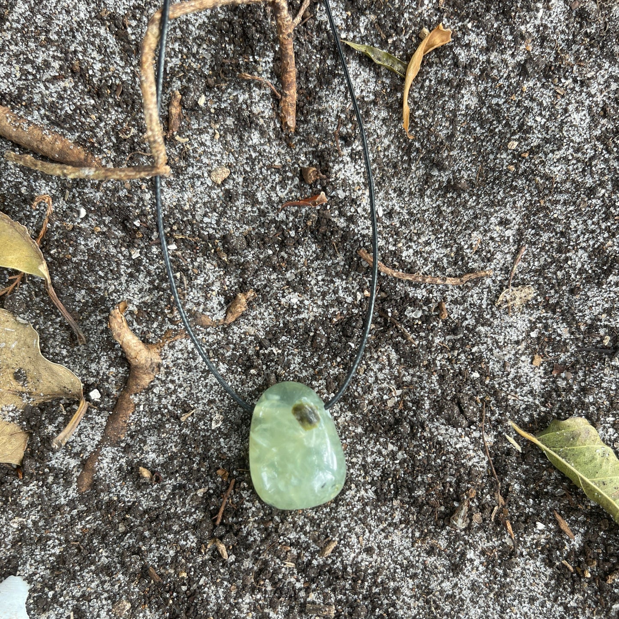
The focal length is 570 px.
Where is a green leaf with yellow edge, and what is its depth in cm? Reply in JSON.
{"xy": [380, 58], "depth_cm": 13.5}
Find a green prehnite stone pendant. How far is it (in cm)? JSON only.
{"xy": [294, 449], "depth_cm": 13.2}
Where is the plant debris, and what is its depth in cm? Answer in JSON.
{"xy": [133, 386], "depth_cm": 14.0}
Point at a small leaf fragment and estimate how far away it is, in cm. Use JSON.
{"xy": [417, 64], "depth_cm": 13.4}
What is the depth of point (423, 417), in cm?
14.4
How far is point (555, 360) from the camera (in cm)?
14.5
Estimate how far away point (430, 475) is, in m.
0.144
